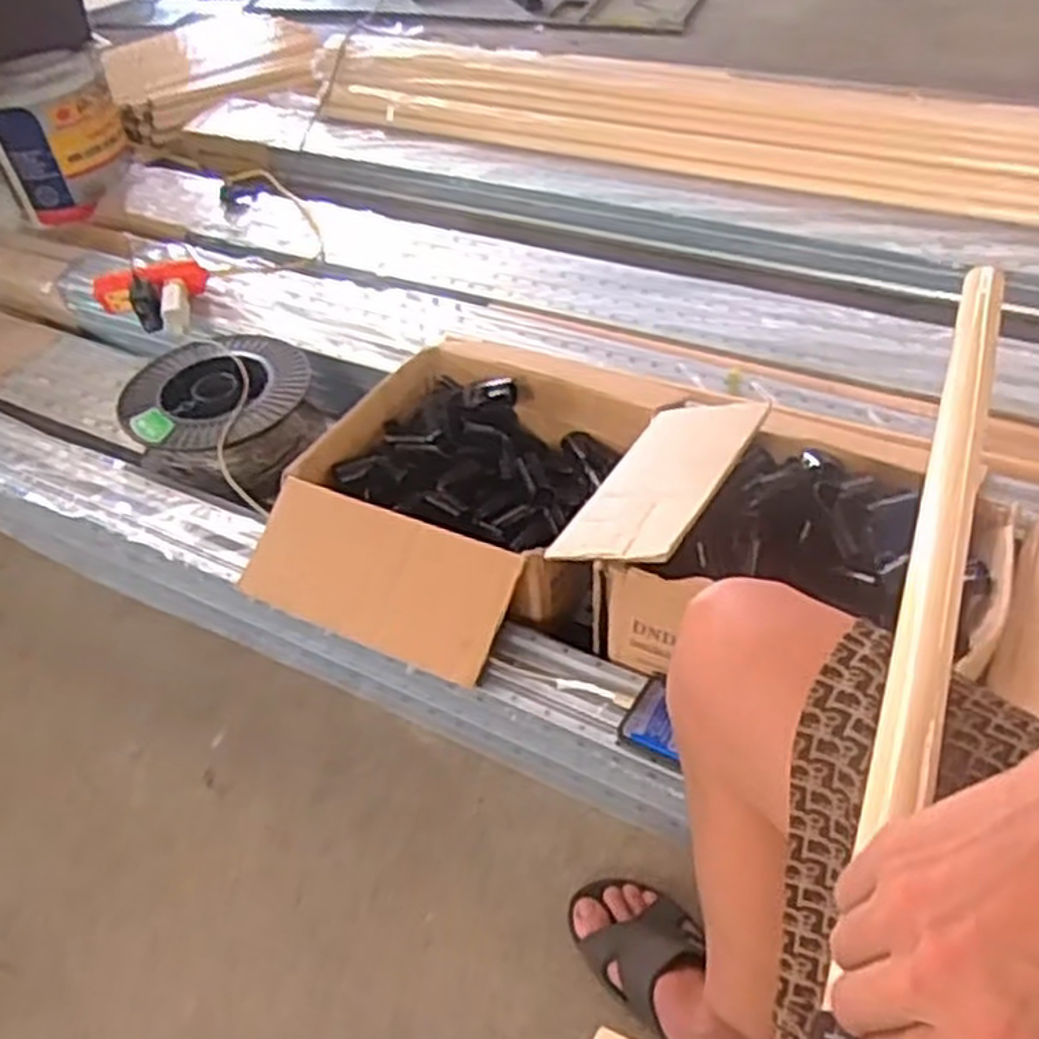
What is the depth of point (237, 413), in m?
1.233
